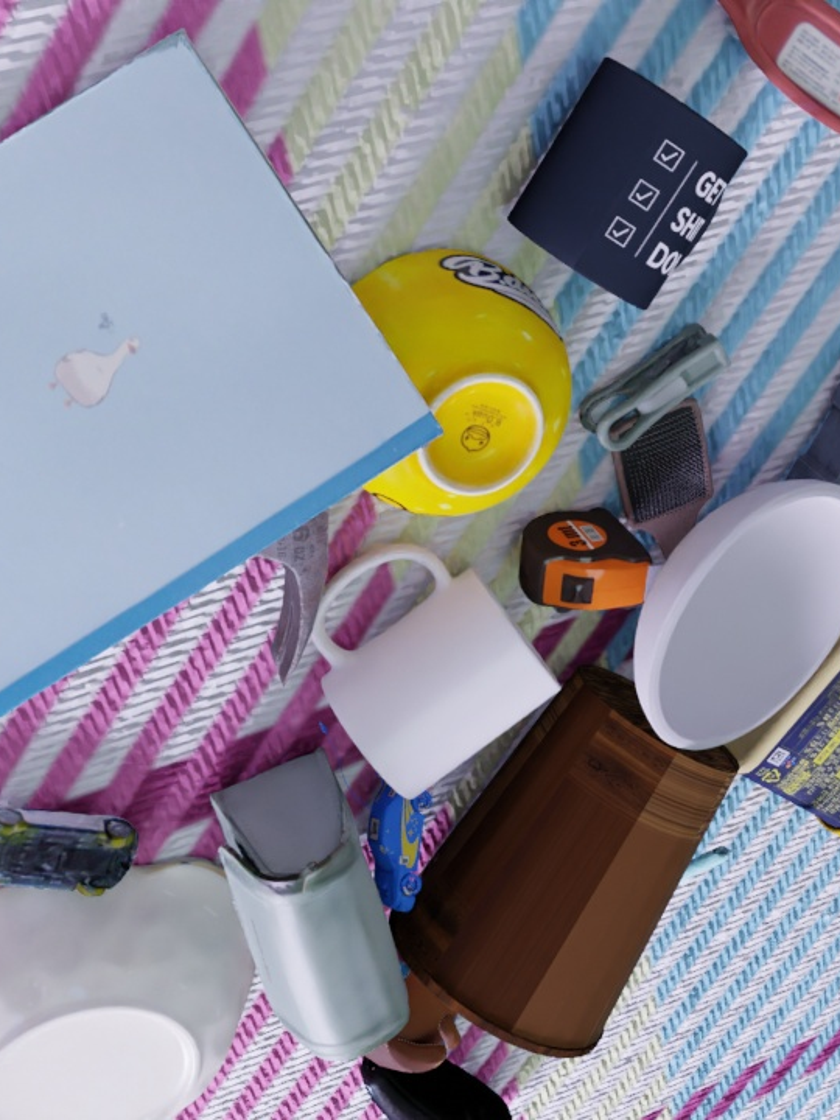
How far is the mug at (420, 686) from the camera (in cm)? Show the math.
Edges: (349, 563), (485, 748)
True size ≈ 11.1 cm
Apparent size = √((485 − 349)² + (748 − 563)²) = 230 px
Focal length ≈ 1430 px
Distance from the camera = focal length × true size / apparent size = 1430 × 11.1 / 230 = 69.0 cm
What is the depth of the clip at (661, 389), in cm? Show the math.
Edges: (595, 436), (716, 336)
True size ≈ 7.5 cm
Apparent size = √((716 − 595)² + (436 − 336)²) = 157 px
Distance from the camera = focal length × true size / apparent size = 1430 × 7.5 / 157 = 68.3 cm
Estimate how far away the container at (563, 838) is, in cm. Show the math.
Edges: (608, 669), (417, 1039)
True size ≈ 22.1 cm
Apparent size = √((608 − 417)² + (1039 − 669)²) = 416 px
Distance from the camera = focal length × true size / apparent size = 1430 × 22.1 / 416 = 76.0 cm
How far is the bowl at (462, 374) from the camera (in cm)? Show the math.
Edges: (460, 250), (460, 516)
True size ≈ 11.6 cm
Apparent size = 516 − 250 = 266 px
Distance from the camera = focal length × true size / apparent size = 1430 × 11.6 / 266 = 62.4 cm
